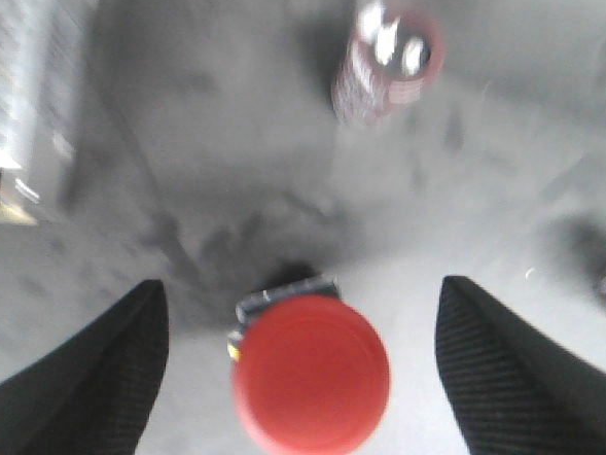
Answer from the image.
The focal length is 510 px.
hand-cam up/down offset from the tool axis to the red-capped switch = 2 cm down.
